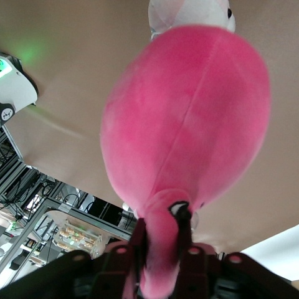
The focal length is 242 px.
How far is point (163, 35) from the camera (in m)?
0.191
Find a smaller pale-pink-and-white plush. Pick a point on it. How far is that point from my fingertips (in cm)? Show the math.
Where the fingertips would meet: pixel (163, 243), depth ≈ 16.4 cm
Smaller pale-pink-and-white plush: pixel (189, 13), depth ≈ 24.1 cm
Forward = object depth - fingertip depth = 24.1 - 16.4 = 7.7 cm
Right of the fingertips ≈ 2.1 cm
Down from the fingertips ≈ -20.2 cm
Distance = √(forward² + right² + down²) = √(7.7² + 2.1² + (-20.2)²) = 21.7 cm
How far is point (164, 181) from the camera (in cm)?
15.6
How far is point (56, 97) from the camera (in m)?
0.741
